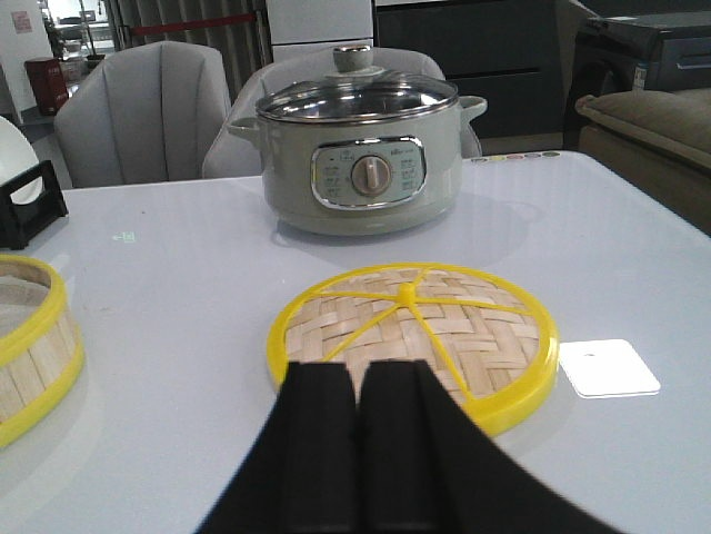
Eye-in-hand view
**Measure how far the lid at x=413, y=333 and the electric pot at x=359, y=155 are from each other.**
0.233 meters

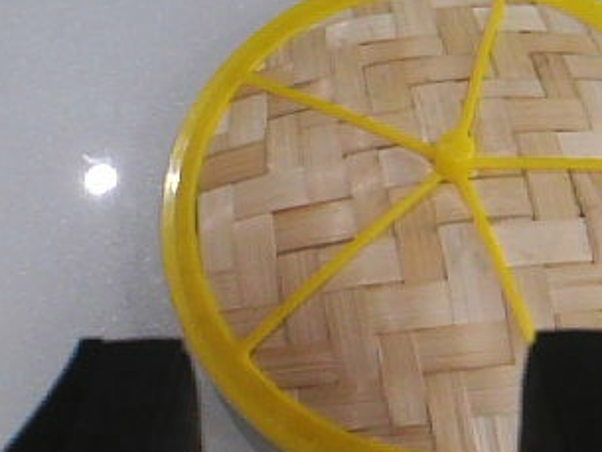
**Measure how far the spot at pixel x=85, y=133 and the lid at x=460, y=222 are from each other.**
0.170 meters

